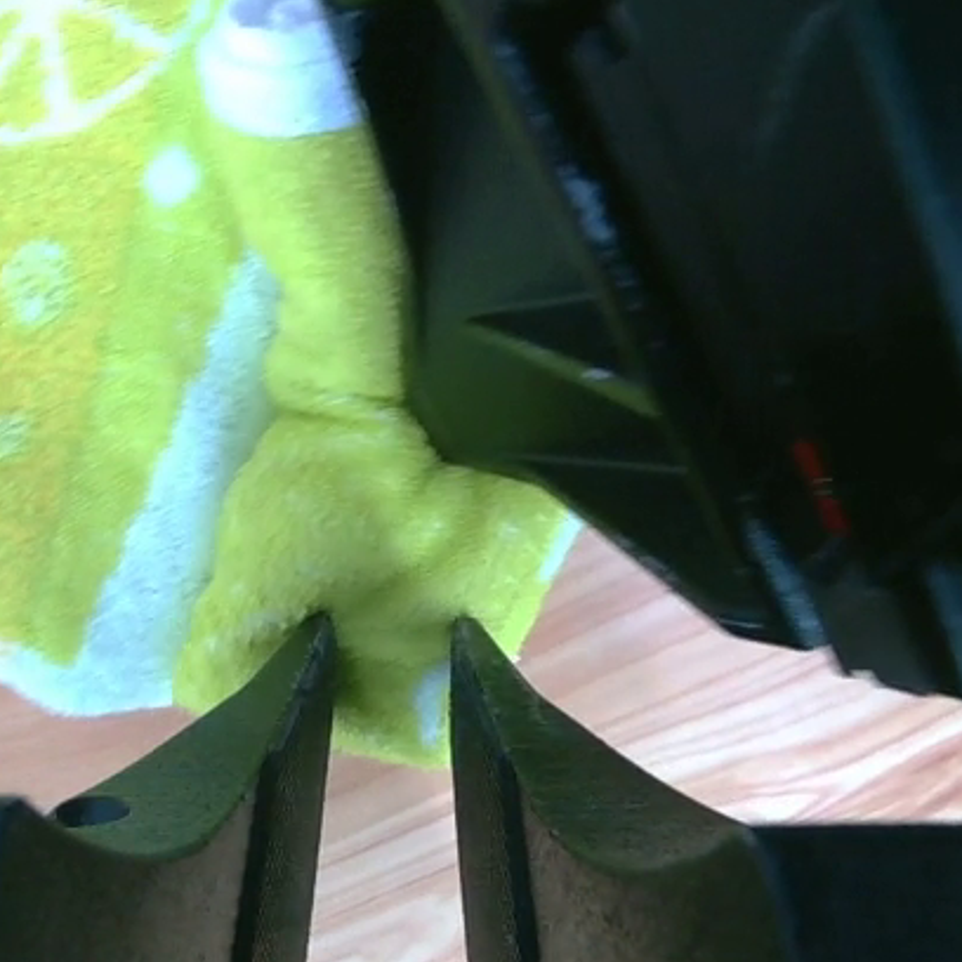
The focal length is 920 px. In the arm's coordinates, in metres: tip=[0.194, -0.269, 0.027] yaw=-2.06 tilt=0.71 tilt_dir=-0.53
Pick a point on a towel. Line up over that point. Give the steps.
Towel: at (15, 288)
Going straight down, the gripper lands at: (388, 652)
Error right in the image ~ -0.057 m
Error up in the image ~ 0.057 m
Image right, in the arm's axes = (cos(yaw), sin(yaw)) = (cos(-2.06), sin(-2.06)) = (-0.470, -0.883)
Image up, in the arm's axes = (-sin(yaw), cos(yaw)) = (0.883, -0.470)
Move = error right * image right + error up * image up = -0.057 * (-0.470, -0.883) + 0.057 * (0.883, -0.470) = (0.077, 0.024) m
Target = tip + move = (0.194, -0.269) + (0.077, 0.024) = (0.271, -0.245) m
Distance to move = sqrt(0.077**2 + 0.024**2) = 0.081 m
Lined up already (within 0.02 m)? 0.081 >= 0.02, so no
